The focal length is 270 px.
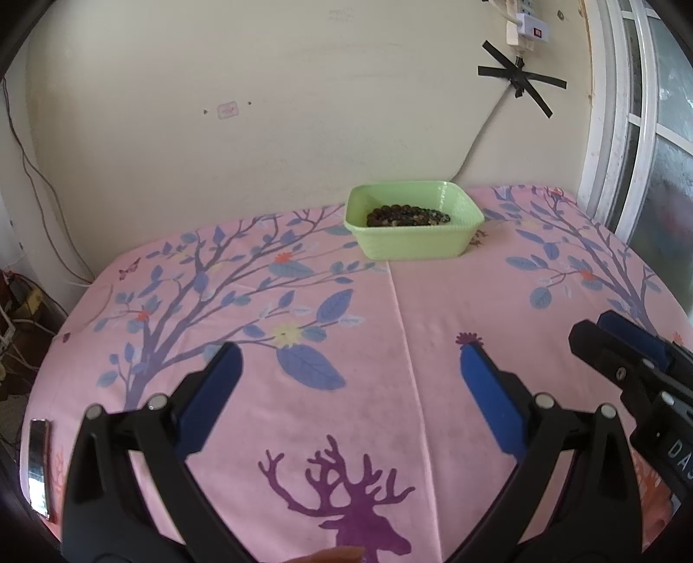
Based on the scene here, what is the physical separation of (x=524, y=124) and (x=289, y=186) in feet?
1.514

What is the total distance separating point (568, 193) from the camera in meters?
0.438

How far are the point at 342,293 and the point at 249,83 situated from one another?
1.129ft

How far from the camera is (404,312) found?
0.261 metres

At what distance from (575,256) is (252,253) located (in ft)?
1.598

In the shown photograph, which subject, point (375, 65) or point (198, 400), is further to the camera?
point (375, 65)

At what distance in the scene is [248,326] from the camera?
0.266 metres

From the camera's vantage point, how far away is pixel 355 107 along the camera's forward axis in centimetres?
35.5

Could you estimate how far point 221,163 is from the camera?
1.270 ft

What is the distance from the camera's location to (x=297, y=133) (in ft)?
1.228

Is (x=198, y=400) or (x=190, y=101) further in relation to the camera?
(x=190, y=101)

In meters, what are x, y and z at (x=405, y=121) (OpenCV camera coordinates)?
(0.089, -0.246, 0.374)

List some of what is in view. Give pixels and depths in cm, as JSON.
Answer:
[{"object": "light green plastic basket", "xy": [460, 203], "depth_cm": 36.8}, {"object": "pink cloth", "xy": [389, 330], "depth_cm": 24.6}]

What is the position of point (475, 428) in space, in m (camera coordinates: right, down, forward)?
(0.094, 0.115, 0.159)

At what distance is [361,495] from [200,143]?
0.500m

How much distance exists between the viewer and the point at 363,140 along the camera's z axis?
39.3 centimetres

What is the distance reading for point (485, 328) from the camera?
230 mm

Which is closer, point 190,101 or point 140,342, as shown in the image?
point 140,342
